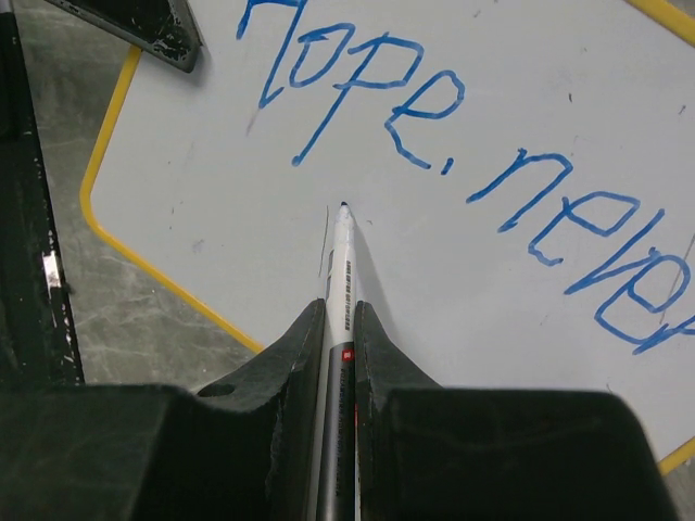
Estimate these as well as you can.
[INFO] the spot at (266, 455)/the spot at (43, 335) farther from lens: The spot at (43, 335).
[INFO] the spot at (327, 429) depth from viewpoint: 100 millimetres.
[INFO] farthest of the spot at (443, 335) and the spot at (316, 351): The spot at (443, 335).
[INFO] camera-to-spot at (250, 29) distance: 176 millimetres.
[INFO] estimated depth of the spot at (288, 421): 71 millimetres.
